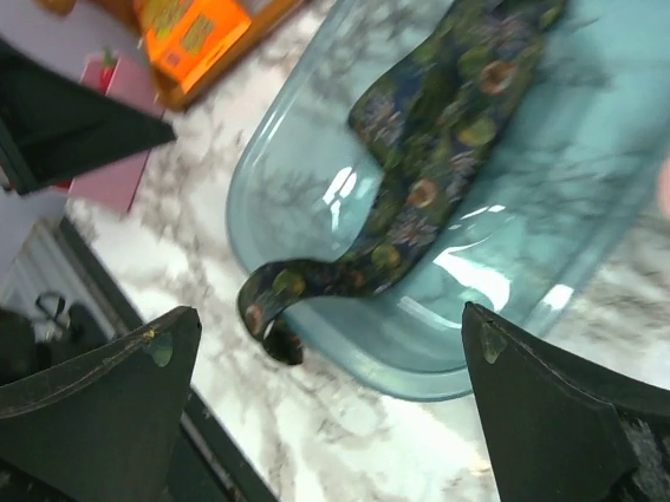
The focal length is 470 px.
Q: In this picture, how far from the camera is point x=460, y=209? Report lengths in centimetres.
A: 33.4 cm.
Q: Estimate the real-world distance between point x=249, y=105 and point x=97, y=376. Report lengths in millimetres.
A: 440 mm.
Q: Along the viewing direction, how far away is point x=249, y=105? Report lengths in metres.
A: 0.491 m.
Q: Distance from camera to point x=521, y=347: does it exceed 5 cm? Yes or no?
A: Yes.
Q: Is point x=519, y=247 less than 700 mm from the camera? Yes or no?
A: Yes.
